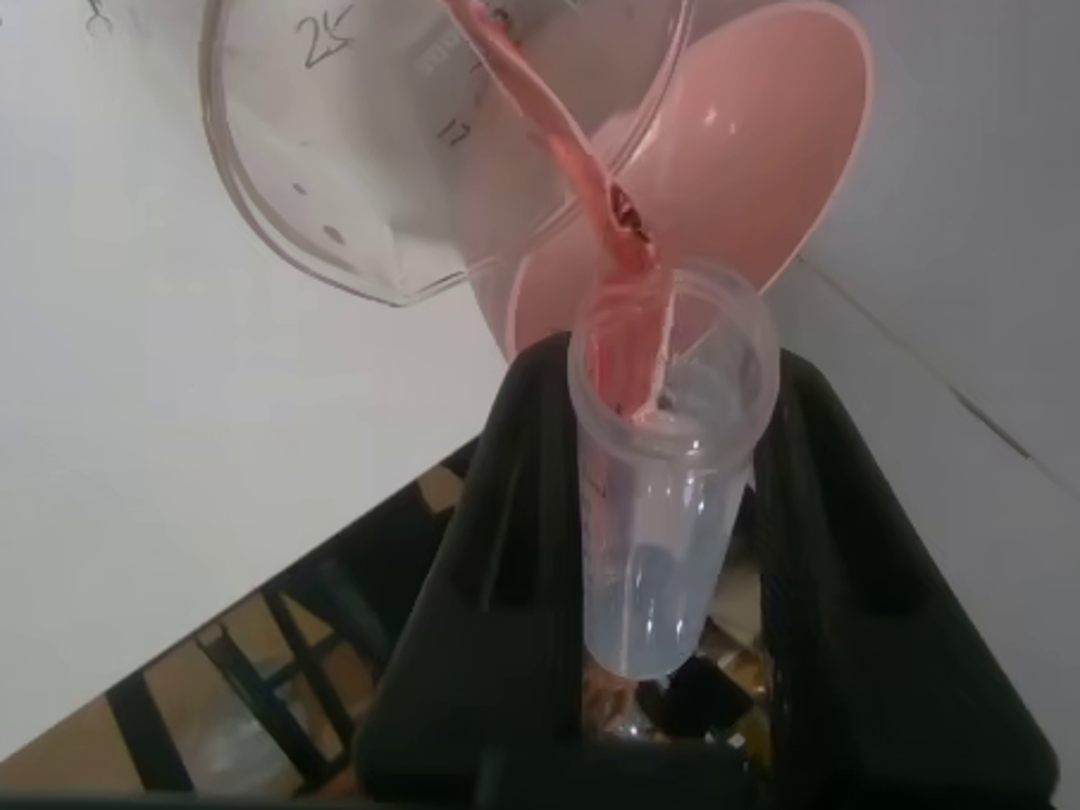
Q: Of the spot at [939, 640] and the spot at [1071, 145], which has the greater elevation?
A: It's the spot at [939, 640].
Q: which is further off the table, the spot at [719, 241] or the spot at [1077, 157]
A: It's the spot at [1077, 157].
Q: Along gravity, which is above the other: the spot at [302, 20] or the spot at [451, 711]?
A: It's the spot at [451, 711].
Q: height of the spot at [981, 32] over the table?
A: Its height is 7.1 centimetres.
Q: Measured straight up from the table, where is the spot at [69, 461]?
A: Its height is 0.0 centimetres.
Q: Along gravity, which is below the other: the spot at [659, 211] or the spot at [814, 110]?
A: The spot at [659, 211] is lower.
